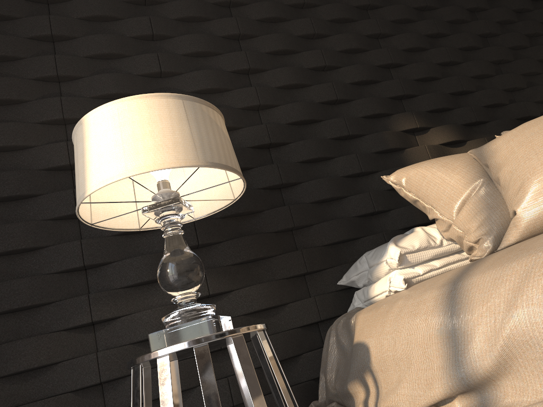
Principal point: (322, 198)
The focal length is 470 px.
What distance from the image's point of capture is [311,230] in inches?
79.2

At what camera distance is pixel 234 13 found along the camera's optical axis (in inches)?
91.9

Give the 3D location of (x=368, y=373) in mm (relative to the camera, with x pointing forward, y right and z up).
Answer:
(1398, 136, -525)

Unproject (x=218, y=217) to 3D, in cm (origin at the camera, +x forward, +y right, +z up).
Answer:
(189, -42, -8)

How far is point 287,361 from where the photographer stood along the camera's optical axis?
70.1 inches

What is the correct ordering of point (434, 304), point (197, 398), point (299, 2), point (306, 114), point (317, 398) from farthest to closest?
point (299, 2) > point (306, 114) > point (317, 398) > point (197, 398) > point (434, 304)

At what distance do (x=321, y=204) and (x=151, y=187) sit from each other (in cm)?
77

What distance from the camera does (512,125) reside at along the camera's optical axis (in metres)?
2.64

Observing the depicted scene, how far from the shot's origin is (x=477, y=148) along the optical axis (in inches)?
60.7

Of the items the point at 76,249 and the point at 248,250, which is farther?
the point at 248,250

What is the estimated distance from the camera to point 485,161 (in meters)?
1.47

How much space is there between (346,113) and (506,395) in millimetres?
1640

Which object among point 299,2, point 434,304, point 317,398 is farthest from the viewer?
point 299,2

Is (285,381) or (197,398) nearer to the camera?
(285,381)

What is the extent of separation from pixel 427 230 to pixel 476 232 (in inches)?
11.0

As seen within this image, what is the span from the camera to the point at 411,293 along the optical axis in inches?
52.4

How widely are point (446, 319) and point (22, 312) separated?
1380mm

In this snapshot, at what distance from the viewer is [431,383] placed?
1070 mm

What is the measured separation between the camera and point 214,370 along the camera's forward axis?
5.53 feet

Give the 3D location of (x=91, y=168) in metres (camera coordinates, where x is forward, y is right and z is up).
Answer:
(1.17, -0.58, 0.08)

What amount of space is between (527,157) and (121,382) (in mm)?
1472

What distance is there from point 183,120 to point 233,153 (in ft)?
0.58

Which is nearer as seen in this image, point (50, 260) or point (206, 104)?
point (206, 104)
